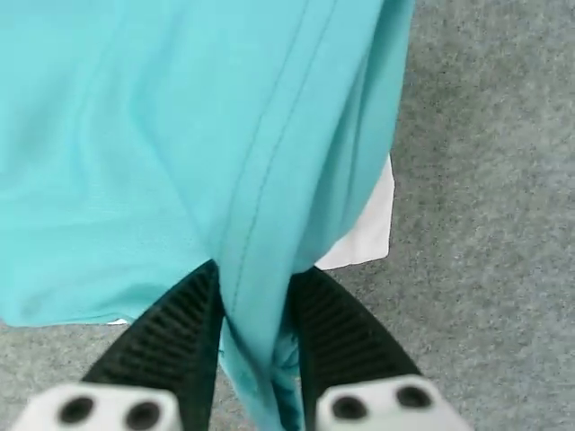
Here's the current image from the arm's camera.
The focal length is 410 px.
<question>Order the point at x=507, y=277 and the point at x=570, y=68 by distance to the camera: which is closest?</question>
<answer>The point at x=570, y=68.</answer>
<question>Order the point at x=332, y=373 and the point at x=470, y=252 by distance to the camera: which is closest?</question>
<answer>The point at x=332, y=373.</answer>
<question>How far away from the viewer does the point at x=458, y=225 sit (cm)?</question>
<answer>21.5 centimetres.</answer>
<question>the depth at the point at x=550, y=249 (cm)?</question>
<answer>22.3 centimetres.</answer>
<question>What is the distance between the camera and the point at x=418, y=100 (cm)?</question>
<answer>19.6 centimetres.</answer>
